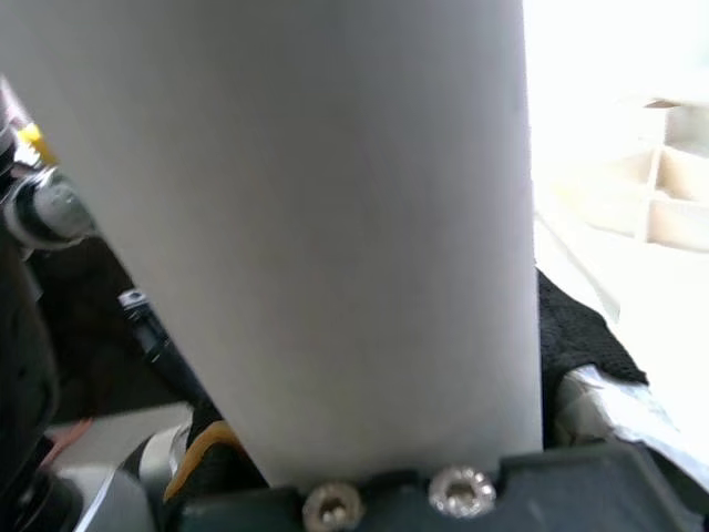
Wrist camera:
How far does the camera sit from the surface at x=204, y=468?
[A] 4 centimetres
[B] 12 centimetres
[C] 7 centimetres
C

What distance is there between the surface at x=417, y=317 and the surface at x=680, y=484?
[A] 4 centimetres
[B] 3 centimetres
[C] 2 centimetres
A

dist the surface at x=334, y=407 to the surface at x=277, y=103? Answer in centimeters. Round it.
4 centimetres

Depth to the surface at x=277, y=103, please.
[A] 4 centimetres
[B] 3 centimetres
[C] 1 centimetre
[D] 2 centimetres
A

Estimate depth: the surface at x=161, y=159.
[A] 2 centimetres
[B] 4 centimetres
[C] 1 centimetre
[D] 8 centimetres
B

does the surface at x=127, y=256 sit further than 11 centimetres away from the lens
[A] No
[B] Yes
A

